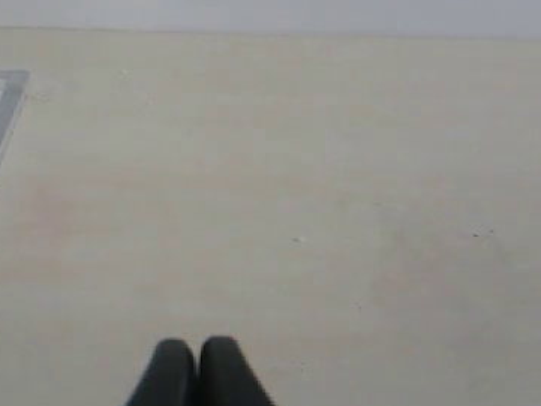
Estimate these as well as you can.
Q: Am I right that point (162, 83) is closer to the camera than point (529, 238), or not?
A: Nope
Q: Assess if point (194, 132) is at a larger distance from the camera than point (80, 391).
A: Yep
Q: Please report the distance between the lens and point (388, 158).
A: 49.8 centimetres
